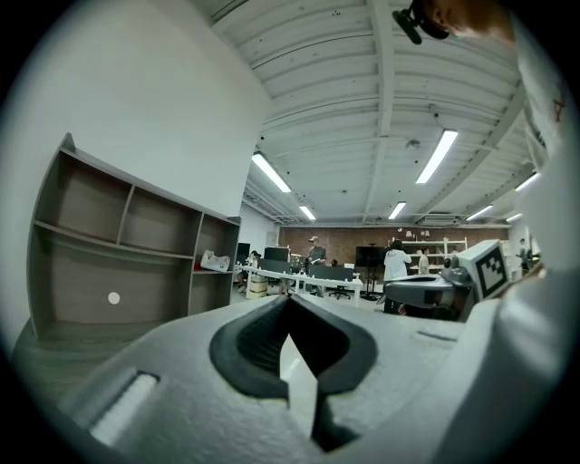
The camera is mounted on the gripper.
- lens-to-tissue pack at (216, 262) distance (metres): 0.65
- lens-to-surface at (178, 247) distance (metres): 0.56
- lens-to-surface at (300, 158) distance (metres): 2.34
- lens-to-surface at (192, 142) distance (metres): 0.57
- lens-to-surface at (336, 246) distance (metres): 4.87
